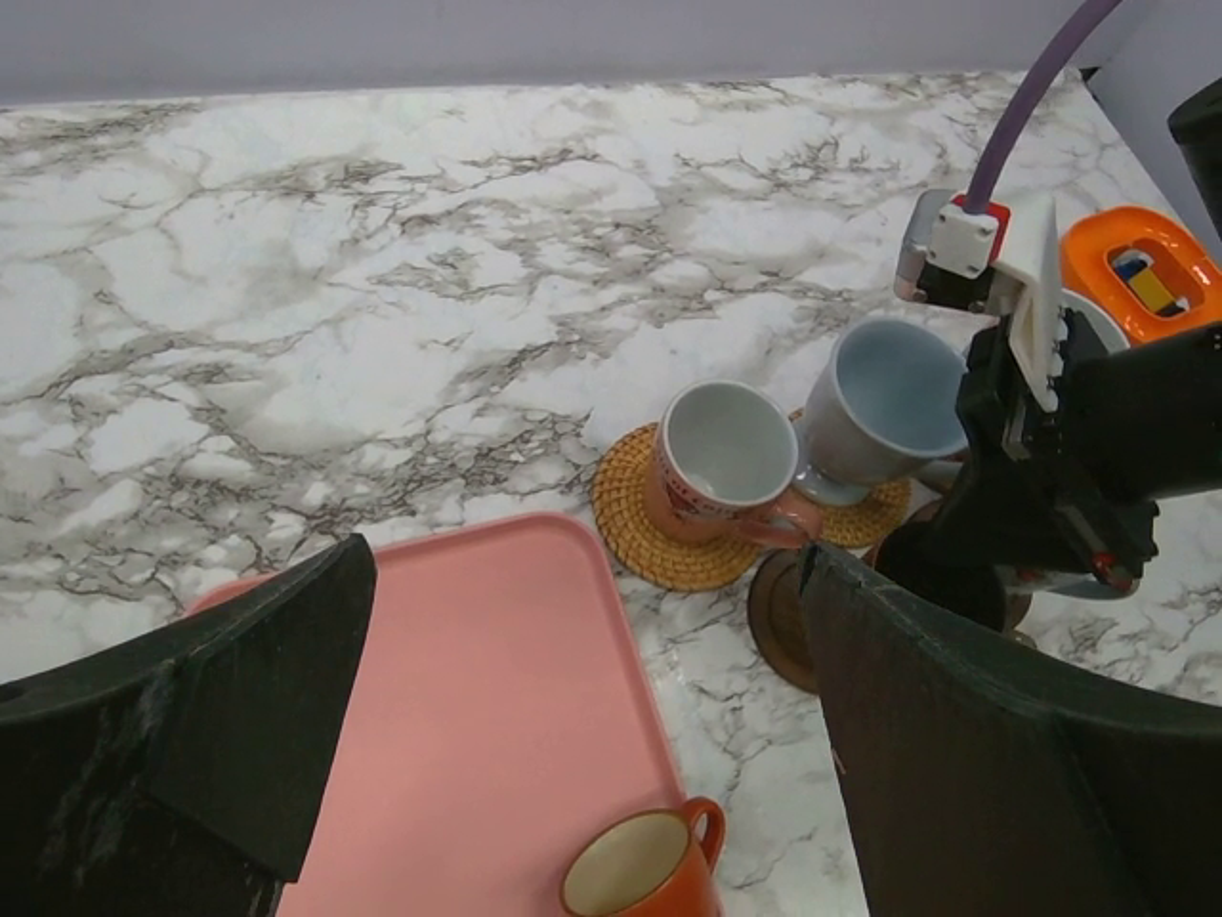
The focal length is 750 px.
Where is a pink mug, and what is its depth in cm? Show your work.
Pixel: (718, 476)
Endpoints: (653, 460), (798, 465)
Apparent size = sqrt((798 - 653)**2 + (465 - 460)**2) = 145 px
Real size ~ 7.1 cm
Distance from the camera = focal length * real size / apparent size = 750 * 7.1 / 145 = 36.7 cm
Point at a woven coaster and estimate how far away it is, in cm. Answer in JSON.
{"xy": [684, 568], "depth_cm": 42.6}
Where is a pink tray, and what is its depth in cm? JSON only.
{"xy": [503, 734], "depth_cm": 37.3}
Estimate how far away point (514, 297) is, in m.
0.488
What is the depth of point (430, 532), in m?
0.412
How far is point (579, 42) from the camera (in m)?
0.565
